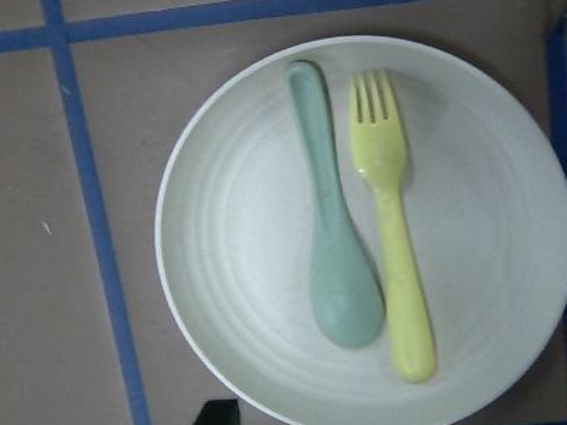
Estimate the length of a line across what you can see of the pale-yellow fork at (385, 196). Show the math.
True size: about 16.0 cm
Edge pixels: (368, 72), (412, 381)
Size in pixels = sqrt((412 - 368)^2 + (381 - 72)^2) = 312 px
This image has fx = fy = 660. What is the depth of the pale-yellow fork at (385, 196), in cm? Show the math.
Depth = focal length * true size / size in pixels = 660 * 16.0 / 312 = 33.8 cm
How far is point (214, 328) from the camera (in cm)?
34.8
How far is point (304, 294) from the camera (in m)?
0.352
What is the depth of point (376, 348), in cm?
35.9
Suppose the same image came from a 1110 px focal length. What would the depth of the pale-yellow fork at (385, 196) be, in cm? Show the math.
Depth = focal length * true size / size in pixels = 1110 * 16.0 / 312 = 56.9 cm
